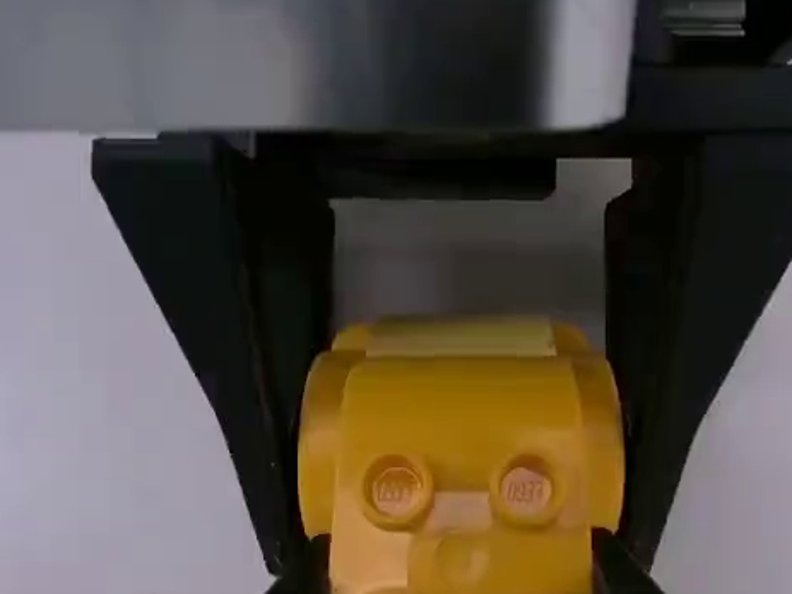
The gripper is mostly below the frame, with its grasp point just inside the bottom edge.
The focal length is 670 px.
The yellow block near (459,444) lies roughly 2.3 centimeters from the fingertips.
